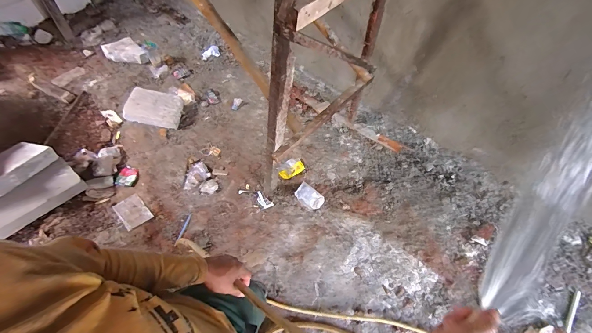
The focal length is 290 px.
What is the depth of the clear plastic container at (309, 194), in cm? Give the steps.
Endpoints: (297, 188), (321, 206)
Physical span ≈ 15.3 cm
Span in pixels = √((321 − 297)² + (206 − 188)²) = 30 px
Depth = focal length × physical span ÷ span in pixels = 290 × 15.3 ÷ 30 = 147.9 cm
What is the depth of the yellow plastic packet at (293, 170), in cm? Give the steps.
Endpoints: (278, 175), (302, 161)
Physical span ≈ 15.2 cm
Span in pixels = √((302 − 278)² + (175 − 161)²) = 28 px
Depth = focal length × physical span ÷ span in pixels = 290 × 15.2 ÷ 28 = 157.4 cm
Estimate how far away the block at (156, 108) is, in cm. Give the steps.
Endpoints: (125, 102), (181, 114)
Physical span ≈ 33.7 cm
Span in pixels = √((181 − 125)² + (114 − 102)²) = 57 px
Depth = focal length × physical span ÷ span in pixels = 290 × 33.7 ÷ 57 = 171.5 cm
